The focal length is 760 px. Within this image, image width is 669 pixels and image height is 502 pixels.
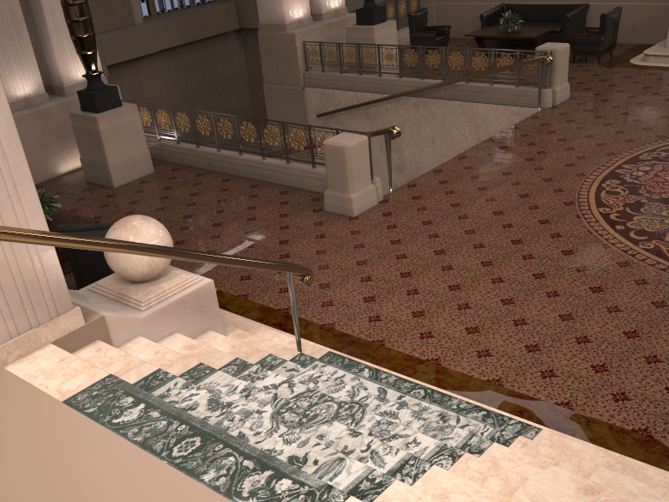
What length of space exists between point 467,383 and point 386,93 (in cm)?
902

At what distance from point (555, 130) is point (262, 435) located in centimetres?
825

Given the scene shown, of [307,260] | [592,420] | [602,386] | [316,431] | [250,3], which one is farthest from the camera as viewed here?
[250,3]

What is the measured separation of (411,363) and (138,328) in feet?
6.85

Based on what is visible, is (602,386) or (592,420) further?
(602,386)

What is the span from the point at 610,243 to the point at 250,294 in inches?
138

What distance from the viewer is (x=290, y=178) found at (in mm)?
9841

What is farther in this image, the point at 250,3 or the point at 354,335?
the point at 250,3

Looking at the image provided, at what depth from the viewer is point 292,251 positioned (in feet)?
26.3

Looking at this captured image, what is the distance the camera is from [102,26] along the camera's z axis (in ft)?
63.3

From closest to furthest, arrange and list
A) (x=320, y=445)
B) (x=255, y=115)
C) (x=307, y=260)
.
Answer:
(x=320, y=445)
(x=307, y=260)
(x=255, y=115)

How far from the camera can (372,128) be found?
14192mm

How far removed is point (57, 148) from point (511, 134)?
650 cm

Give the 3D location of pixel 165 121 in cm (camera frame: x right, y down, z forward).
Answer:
(-245, -184, 1126)

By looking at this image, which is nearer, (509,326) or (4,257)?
(4,257)

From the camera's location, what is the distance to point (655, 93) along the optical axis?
39.3 ft

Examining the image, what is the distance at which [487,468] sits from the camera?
3.81m

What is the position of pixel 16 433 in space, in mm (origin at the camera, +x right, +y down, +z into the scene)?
(-1664, 947, 3829)

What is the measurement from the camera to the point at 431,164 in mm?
13612

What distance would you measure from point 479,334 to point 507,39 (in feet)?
36.7

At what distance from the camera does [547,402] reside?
17.1ft

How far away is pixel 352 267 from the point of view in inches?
296

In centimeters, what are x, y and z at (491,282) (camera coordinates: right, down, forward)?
(143, 29, 694)
